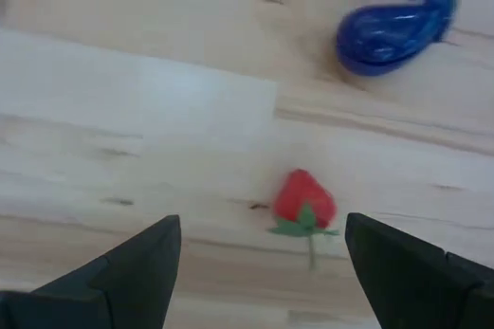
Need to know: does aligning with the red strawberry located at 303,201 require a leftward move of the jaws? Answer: No
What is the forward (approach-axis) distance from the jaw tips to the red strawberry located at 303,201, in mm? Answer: About 42 mm
